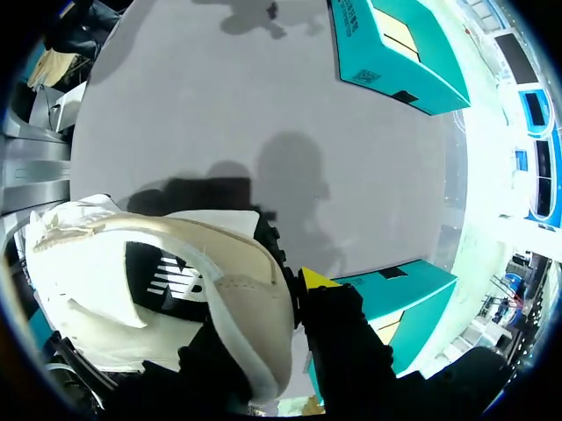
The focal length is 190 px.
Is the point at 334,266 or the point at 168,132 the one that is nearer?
the point at 168,132

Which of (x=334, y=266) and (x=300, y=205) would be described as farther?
(x=334, y=266)

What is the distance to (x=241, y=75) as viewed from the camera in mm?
265

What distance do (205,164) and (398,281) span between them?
421mm

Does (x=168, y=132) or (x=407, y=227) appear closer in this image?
(x=168, y=132)

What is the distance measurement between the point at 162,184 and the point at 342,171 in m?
0.315

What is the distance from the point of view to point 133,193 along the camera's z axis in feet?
0.835

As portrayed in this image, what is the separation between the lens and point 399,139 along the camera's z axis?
0.334 metres

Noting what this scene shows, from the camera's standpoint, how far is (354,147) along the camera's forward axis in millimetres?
317

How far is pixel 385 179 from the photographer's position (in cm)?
33.8

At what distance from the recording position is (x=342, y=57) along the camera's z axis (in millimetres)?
272

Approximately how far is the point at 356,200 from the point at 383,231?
102 mm

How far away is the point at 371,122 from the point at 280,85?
0.614ft

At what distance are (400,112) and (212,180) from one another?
415 mm

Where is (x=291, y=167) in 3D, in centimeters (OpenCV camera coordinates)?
(1.0, -5.6, 30.2)

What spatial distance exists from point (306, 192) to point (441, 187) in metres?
0.401

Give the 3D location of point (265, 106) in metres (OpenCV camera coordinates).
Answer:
(-0.033, -0.159, 0.280)

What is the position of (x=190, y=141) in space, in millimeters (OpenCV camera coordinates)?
(-154, -99, 266)

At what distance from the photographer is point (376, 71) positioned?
0.769 ft

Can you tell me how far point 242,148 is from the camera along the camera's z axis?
28.4 cm

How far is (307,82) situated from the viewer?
0.286 meters
